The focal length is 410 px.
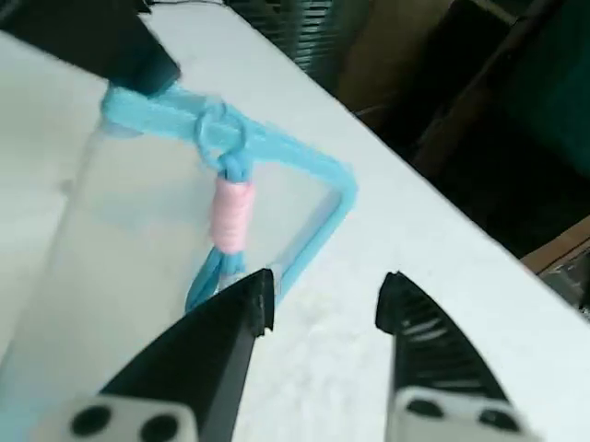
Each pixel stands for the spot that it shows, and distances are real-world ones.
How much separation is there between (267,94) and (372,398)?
394 mm

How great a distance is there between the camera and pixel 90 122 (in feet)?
1.369

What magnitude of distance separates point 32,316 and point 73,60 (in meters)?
0.222

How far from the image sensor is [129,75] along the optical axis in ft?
0.482

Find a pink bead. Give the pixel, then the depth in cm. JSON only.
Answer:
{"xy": [231, 210], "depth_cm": 16.3}

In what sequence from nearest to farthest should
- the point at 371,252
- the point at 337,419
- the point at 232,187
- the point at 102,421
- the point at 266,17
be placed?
the point at 102,421 → the point at 232,187 → the point at 337,419 → the point at 371,252 → the point at 266,17

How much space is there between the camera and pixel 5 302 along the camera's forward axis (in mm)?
286

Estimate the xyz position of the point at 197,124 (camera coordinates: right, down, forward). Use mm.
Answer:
(-37, -34, 144)

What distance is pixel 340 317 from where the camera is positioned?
37.0cm

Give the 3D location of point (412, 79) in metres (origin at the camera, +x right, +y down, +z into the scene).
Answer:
(0.399, -0.523, 1.536)

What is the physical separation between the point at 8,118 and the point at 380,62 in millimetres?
1106

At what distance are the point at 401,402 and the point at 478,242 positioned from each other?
0.465 m

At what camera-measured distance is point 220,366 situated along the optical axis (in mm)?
92

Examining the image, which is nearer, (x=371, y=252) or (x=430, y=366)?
(x=430, y=366)

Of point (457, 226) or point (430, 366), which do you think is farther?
point (457, 226)

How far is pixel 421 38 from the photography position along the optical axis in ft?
4.455

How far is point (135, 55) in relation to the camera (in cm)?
14.5

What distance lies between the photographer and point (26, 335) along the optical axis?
0.277m
